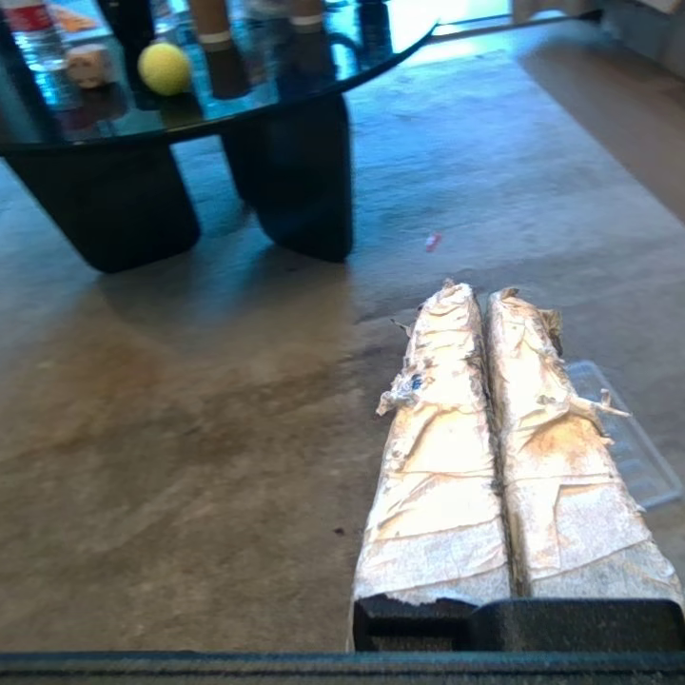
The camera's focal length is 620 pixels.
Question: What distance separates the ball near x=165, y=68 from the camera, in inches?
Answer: roughly 32.5 in

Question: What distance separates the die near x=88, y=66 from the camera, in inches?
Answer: roughly 35.1 in

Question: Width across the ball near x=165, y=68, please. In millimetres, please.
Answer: roughly 68 mm

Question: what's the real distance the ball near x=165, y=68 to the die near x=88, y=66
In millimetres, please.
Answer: roughly 157 mm

